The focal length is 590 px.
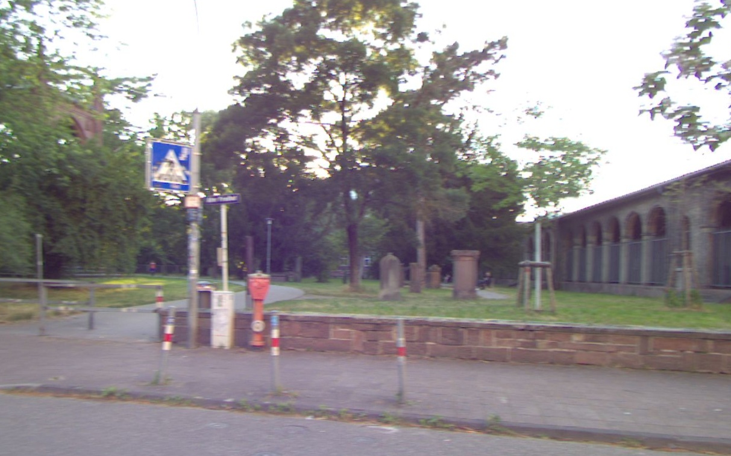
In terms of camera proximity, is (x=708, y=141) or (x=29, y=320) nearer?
(x=708, y=141)

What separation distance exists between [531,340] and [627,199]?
3058 centimetres

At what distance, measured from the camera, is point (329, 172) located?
2512 cm

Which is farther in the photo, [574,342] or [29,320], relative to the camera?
[29,320]

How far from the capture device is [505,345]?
372 inches

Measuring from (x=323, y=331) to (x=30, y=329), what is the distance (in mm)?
5715

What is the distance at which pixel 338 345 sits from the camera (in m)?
9.73

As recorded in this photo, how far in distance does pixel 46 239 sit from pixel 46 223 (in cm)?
301

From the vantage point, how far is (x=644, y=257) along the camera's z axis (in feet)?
115

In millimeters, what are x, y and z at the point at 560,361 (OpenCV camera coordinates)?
(2911, 1952, 9239)

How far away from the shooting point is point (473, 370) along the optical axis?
8.38 meters

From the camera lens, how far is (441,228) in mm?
48283

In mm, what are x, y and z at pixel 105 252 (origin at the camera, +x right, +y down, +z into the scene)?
(-10390, 911, 22687)

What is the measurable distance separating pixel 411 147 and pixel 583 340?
62.5ft

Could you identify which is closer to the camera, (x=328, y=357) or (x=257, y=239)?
(x=328, y=357)

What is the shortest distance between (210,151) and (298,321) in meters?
17.7

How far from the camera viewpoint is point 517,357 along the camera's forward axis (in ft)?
30.5

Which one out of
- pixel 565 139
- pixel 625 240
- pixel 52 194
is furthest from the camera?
pixel 625 240

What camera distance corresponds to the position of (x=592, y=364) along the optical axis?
9046 millimetres

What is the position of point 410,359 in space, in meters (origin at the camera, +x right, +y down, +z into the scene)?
(0.67, 1.90, 8.93)

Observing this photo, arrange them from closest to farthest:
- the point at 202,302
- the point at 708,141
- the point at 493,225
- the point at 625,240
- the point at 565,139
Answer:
the point at 708,141
the point at 202,302
the point at 565,139
the point at 625,240
the point at 493,225

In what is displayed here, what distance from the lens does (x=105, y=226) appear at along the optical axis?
2283 centimetres

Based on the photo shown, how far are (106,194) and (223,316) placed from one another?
593 inches
